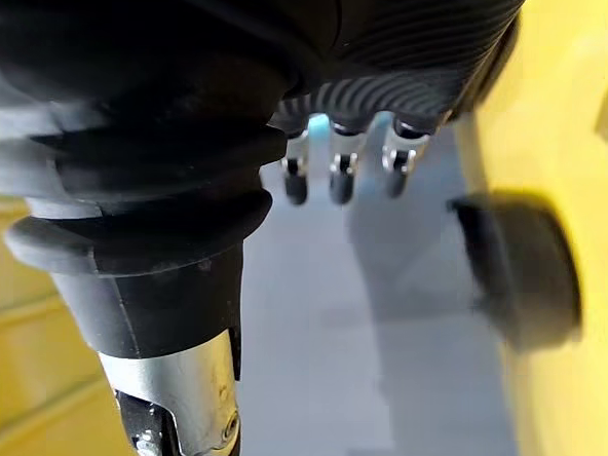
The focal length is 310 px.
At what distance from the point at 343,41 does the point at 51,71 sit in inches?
2.15

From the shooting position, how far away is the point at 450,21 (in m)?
0.074

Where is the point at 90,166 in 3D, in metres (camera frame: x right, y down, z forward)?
(-0.033, -0.009, 0.048)

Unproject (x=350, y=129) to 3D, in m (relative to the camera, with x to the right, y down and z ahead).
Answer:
(0.022, -0.046, 0.147)

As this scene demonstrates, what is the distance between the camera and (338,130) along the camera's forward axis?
153mm

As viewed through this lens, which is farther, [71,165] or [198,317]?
[198,317]

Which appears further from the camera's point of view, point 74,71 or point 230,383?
point 230,383

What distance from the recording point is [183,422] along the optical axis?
8.4cm

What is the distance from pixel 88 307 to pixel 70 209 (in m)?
0.024

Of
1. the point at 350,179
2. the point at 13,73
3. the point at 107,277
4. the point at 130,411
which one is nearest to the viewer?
the point at 13,73

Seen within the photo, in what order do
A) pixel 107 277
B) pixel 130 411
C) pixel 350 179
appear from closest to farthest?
pixel 107 277
pixel 130 411
pixel 350 179

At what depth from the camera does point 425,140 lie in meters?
0.146

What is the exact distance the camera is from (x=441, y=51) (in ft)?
0.267

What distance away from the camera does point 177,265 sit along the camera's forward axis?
0.060 metres

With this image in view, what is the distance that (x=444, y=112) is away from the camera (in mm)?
108

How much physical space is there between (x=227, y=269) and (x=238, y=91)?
39mm

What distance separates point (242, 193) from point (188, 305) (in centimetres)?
2.8

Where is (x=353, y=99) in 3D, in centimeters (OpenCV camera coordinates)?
(1.5, -3.9, 9.7)

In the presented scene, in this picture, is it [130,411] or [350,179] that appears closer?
[130,411]

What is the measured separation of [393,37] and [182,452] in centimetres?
12.4

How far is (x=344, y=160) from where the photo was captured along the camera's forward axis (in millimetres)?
175

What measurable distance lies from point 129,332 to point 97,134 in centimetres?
4.4

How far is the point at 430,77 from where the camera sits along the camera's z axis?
0.090 m
